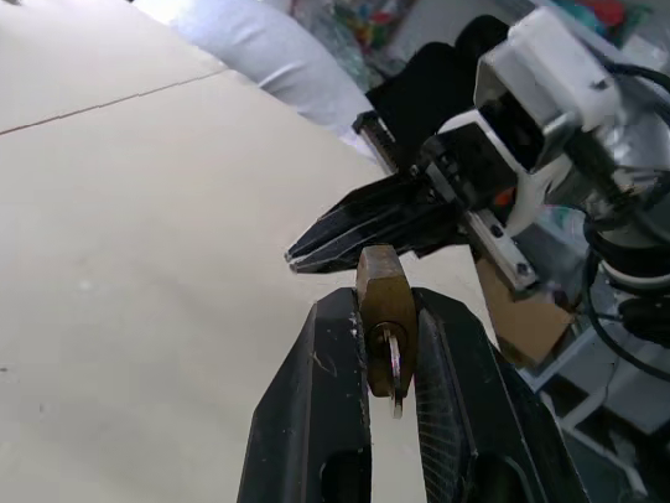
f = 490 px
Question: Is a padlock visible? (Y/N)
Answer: Y

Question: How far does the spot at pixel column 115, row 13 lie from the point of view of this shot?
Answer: 575 millimeters

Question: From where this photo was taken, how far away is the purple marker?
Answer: I can't tell, because I don't see any purple marker.

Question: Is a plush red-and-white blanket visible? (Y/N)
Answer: N

